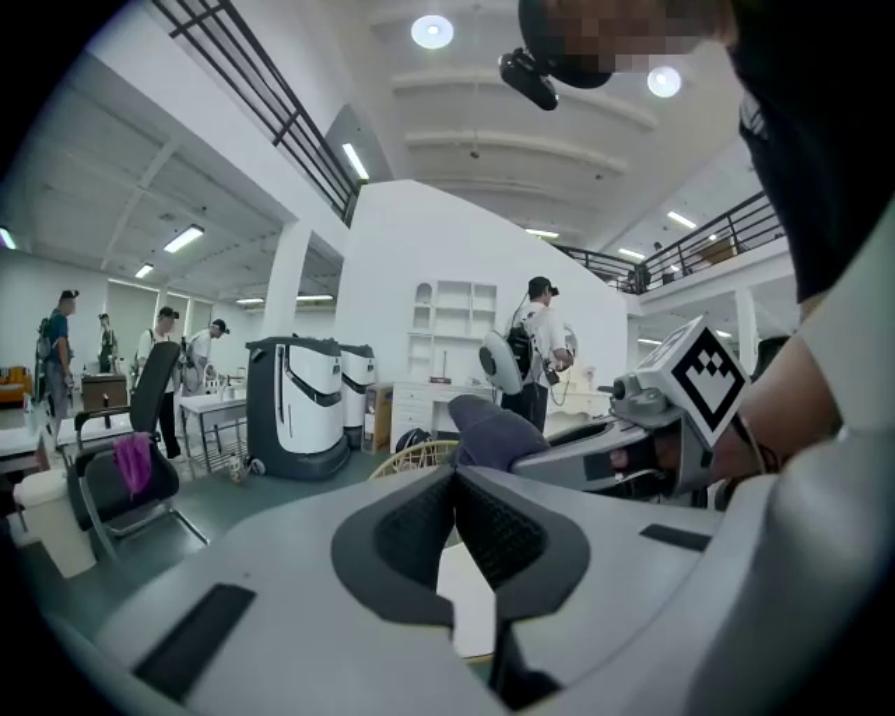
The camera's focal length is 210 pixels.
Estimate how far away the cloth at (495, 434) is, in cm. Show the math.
True size ≈ 8.0 cm
Endpoints: (457, 428), (547, 442)
Size in the image = √((547 − 457)² + (442 − 428)²) = 91 px
Distance = focal length × true size / size in the image = 210 × 8.0 / 91 = 18.5 cm
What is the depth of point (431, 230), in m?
2.502
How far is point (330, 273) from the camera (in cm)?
372.9
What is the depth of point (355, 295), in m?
2.564
